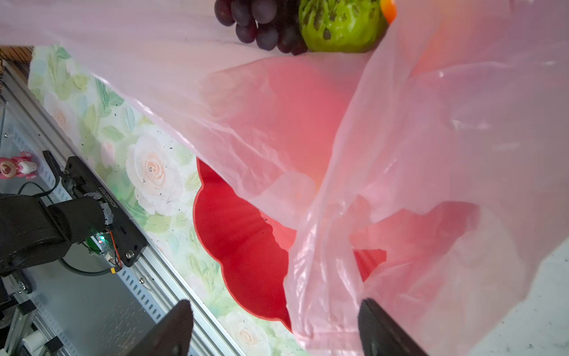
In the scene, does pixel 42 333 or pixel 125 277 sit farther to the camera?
pixel 42 333

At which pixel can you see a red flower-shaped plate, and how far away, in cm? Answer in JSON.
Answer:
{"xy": [240, 232], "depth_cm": 26.5}

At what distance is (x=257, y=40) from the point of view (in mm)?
179

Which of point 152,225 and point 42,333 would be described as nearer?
point 152,225

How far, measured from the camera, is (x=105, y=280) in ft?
1.354

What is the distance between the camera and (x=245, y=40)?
181 millimetres

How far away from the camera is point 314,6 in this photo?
159 mm

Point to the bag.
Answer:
[324, 301]

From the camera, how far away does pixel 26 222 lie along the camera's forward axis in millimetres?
260

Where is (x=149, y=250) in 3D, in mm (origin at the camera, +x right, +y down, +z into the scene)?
(-227, 115, 357)

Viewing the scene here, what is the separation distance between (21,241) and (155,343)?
332 mm

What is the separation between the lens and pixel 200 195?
241 millimetres

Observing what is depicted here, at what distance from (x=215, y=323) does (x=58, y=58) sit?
465 mm

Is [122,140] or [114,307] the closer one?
[122,140]

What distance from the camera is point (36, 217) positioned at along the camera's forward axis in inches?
10.67

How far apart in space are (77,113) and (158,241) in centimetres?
23.7

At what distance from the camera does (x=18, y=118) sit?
404mm

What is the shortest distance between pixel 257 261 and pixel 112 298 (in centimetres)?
37.2

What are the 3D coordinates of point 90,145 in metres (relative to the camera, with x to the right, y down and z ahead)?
(-0.323, -0.050, 0.354)

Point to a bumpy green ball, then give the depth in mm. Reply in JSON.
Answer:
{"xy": [342, 14], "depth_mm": 153}
